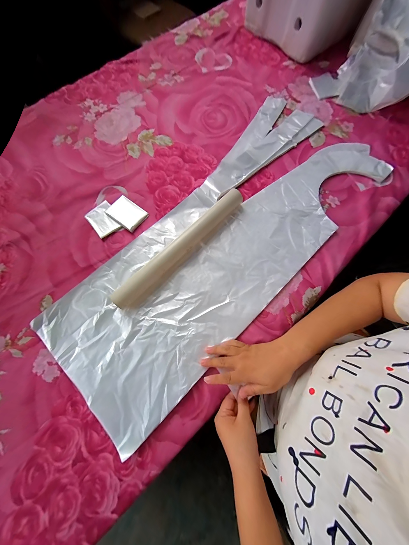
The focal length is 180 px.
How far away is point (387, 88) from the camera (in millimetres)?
475

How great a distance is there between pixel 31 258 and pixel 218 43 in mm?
898

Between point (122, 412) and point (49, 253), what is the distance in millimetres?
375

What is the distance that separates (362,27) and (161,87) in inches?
25.81

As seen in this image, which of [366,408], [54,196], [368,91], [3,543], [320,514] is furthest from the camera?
[368,91]

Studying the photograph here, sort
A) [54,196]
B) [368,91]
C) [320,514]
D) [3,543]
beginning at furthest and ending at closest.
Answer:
[368,91] > [54,196] > [3,543] > [320,514]

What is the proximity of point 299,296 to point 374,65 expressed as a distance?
0.69m

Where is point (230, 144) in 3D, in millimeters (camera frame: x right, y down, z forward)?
(74, -360, 501)

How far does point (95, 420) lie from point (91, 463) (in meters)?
0.06

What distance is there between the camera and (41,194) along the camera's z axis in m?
0.46

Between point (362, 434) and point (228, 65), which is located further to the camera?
point (228, 65)

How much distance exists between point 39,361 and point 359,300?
23.09 inches

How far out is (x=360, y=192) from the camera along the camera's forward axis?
1.475 feet

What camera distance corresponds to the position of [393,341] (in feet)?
0.70

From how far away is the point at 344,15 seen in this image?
1.971 ft

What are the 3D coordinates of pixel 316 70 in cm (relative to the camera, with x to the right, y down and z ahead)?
(35.3, -63.8, 56.5)

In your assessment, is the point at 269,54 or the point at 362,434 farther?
the point at 269,54

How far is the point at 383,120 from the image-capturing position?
20.25 inches

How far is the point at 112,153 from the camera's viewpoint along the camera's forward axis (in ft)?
1.61

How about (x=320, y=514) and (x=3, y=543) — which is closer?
(x=320, y=514)

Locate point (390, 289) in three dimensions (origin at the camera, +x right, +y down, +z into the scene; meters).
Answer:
(0.283, 0.026, 0.272)

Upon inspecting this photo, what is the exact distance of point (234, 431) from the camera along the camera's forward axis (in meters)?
0.28

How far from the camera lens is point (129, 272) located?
39.0cm
